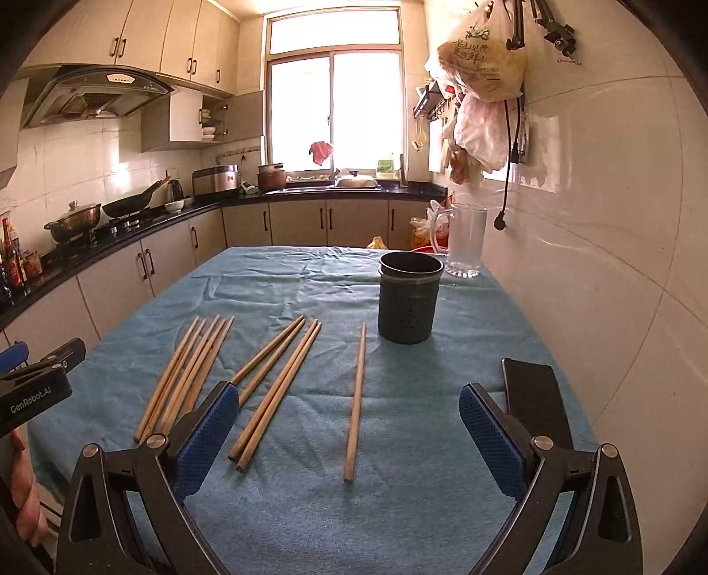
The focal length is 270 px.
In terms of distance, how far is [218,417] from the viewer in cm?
8.9

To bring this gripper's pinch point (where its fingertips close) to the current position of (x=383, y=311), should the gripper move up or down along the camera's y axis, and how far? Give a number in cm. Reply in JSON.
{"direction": "up", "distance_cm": 2.9}

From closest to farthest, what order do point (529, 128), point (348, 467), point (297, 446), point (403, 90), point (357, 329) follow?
point (348, 467)
point (297, 446)
point (357, 329)
point (529, 128)
point (403, 90)

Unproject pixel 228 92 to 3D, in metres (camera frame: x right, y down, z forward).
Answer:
(-0.975, -1.725, 1.525)

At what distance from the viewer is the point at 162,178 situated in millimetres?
1528

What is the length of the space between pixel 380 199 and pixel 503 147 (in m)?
0.949

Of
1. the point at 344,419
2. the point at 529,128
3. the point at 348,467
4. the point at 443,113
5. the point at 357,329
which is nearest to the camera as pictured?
the point at 348,467

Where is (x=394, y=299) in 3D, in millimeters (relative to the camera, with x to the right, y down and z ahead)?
(54, -8, 321)

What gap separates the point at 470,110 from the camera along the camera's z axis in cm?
58.5

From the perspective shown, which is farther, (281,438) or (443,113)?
(443,113)

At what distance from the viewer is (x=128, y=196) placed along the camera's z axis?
4.041 feet

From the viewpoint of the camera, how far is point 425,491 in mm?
168

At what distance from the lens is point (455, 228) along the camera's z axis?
52.7 cm

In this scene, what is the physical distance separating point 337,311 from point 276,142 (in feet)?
6.982

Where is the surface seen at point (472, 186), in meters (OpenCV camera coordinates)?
(0.510, -0.494, 0.962)

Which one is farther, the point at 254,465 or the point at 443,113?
the point at 443,113

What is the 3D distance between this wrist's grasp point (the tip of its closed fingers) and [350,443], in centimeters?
11.3

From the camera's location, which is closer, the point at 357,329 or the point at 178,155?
the point at 357,329

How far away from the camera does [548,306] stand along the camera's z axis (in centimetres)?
47.0

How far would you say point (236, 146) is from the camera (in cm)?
186.1

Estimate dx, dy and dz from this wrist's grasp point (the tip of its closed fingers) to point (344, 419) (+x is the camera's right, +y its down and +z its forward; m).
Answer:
(-0.005, 0.069, 0.110)

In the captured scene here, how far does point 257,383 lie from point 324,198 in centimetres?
143.6

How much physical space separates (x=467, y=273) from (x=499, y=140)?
0.439 meters

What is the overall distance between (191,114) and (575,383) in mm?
2323

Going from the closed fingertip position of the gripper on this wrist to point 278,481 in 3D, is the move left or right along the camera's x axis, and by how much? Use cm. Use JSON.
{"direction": "left", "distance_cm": 5.6}

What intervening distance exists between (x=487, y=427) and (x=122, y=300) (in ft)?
4.223

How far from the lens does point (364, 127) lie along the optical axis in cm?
179.0
